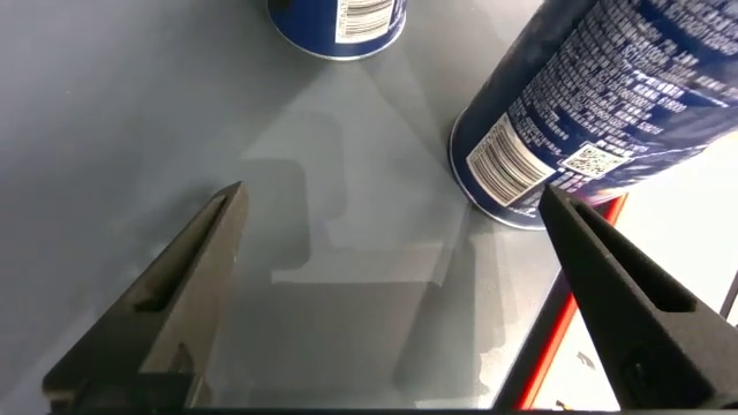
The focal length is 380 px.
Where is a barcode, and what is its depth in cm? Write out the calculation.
Position in the image: (504, 171)
Opposite edges: (483, 138), (528, 190)
Size in the image = sqrt((528 - 483)**2 + (190 - 138)**2) = 69 px
True size ~ 2.3 cm
Distance = focal length * true size / size in the image = 380 * 2.3 / 69 = 12.7 cm
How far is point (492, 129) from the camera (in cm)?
12.6
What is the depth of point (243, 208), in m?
0.122
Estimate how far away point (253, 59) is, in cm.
16.9
